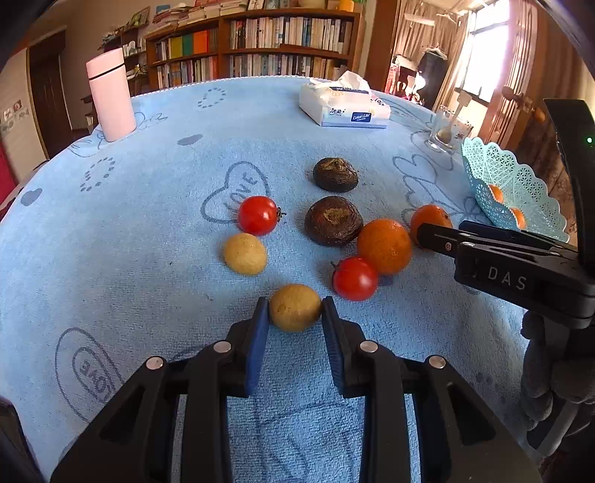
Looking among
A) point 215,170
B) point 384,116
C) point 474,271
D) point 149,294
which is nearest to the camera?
point 474,271

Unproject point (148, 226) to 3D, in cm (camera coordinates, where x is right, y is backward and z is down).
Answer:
(-11.8, -15.7, -1.5)

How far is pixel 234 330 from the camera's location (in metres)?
0.090

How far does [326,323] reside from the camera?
0.101 meters

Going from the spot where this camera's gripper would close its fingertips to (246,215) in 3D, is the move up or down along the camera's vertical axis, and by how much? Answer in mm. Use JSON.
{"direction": "up", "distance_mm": 54}

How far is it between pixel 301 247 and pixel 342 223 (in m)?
0.033

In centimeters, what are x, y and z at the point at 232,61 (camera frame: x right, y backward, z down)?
(-40.2, -107.5, -117.7)

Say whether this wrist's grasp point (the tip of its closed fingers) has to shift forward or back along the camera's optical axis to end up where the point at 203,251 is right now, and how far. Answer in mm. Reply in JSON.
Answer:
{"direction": "forward", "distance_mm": 20}

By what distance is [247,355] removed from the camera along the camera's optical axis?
0.241 ft

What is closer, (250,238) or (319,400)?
(319,400)

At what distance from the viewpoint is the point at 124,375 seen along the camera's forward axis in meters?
0.089

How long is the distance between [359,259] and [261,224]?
6.7 cm

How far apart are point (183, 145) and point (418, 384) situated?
0.296 metres

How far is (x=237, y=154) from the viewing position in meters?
0.225

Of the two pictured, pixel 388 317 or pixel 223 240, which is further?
pixel 223 240

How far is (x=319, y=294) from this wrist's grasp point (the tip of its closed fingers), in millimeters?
19

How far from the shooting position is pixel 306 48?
2.943 ft

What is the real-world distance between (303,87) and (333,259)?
0.981 ft

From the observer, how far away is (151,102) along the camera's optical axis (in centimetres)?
31.9

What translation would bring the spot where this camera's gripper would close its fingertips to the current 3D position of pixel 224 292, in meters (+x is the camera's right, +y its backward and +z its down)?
(-0.043, -0.003, -0.006)

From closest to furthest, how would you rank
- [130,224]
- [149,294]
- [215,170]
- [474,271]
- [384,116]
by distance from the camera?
[474,271] < [149,294] < [130,224] < [215,170] < [384,116]

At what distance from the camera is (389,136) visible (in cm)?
30.1

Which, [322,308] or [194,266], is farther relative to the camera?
[194,266]

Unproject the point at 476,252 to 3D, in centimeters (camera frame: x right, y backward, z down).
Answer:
(8.7, -8.5, 0.4)

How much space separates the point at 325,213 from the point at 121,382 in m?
0.176

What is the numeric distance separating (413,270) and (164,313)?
176 millimetres

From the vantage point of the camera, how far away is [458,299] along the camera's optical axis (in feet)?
0.467
